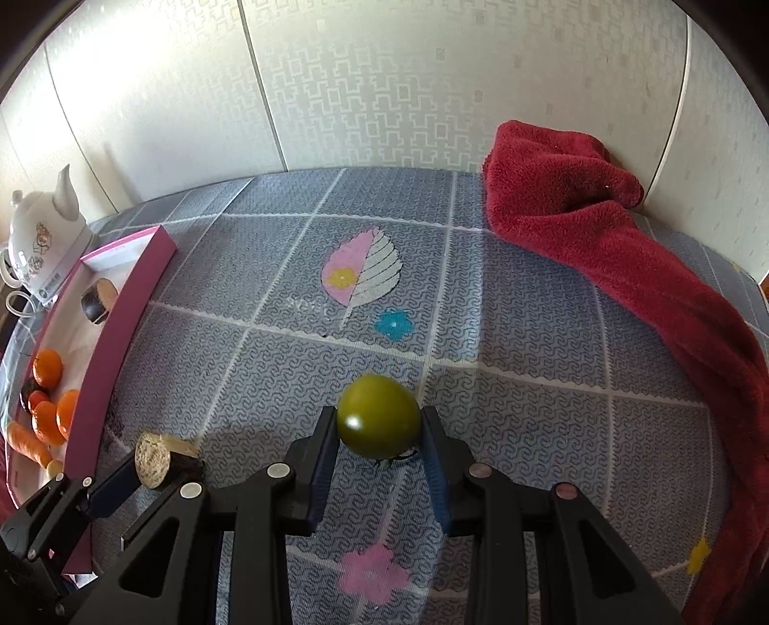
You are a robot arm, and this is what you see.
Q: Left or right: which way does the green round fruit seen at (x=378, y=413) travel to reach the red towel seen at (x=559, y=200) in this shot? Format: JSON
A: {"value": "right"}
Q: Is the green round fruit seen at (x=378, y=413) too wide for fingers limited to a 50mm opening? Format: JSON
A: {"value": false}
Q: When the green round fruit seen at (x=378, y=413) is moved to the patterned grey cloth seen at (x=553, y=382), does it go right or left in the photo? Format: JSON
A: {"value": "right"}
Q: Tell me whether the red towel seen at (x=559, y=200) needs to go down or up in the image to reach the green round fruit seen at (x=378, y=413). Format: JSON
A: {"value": "down"}
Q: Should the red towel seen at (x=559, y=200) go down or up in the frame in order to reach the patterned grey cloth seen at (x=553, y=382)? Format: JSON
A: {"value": "down"}
